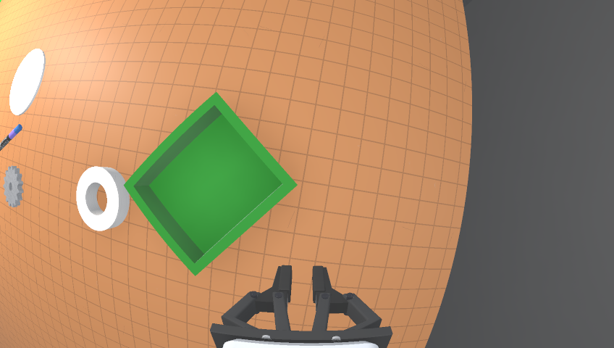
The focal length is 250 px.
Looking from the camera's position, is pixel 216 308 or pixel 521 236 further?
pixel 521 236

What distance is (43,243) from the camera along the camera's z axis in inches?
7.30

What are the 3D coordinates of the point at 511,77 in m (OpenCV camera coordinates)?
(0.336, -0.158, 0.294)

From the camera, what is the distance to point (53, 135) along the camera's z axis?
0.626 feet

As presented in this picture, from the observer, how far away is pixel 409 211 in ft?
0.754

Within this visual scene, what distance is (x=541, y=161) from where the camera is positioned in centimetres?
23.3

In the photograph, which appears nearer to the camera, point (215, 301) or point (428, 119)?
point (215, 301)

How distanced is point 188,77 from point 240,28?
2.82 inches

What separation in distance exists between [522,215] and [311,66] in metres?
0.341

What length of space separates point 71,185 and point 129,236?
0.102 m

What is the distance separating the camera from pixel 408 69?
23.3 centimetres

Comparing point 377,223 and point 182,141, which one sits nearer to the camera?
point 182,141

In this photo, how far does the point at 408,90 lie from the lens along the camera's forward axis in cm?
23.2

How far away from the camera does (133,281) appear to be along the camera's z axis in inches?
7.90

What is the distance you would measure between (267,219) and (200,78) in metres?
0.146

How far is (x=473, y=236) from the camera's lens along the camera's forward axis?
1.167 ft

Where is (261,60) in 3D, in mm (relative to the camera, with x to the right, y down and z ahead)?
(-43, -107, 218)
